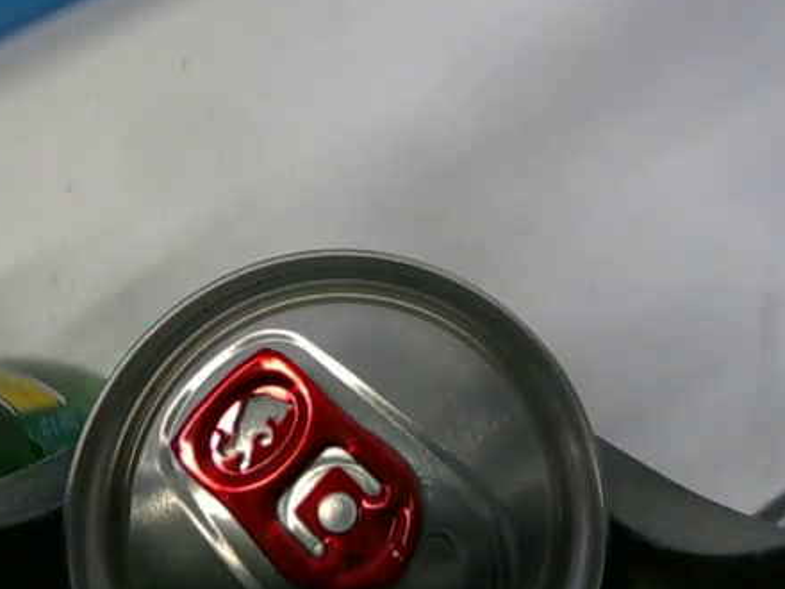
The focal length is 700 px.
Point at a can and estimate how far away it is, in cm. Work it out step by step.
Pixel: (338, 498)
Endpoints: (68, 486), (602, 486)
Size in pixels = 602 - 68 = 534 px
True size ≈ 5.6 cm
Depth = focal length × true size / size in pixels = 700 × 5.6 / 534 = 7.3 cm
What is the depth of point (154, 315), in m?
0.303
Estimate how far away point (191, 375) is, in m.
0.077
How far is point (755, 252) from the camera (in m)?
0.331
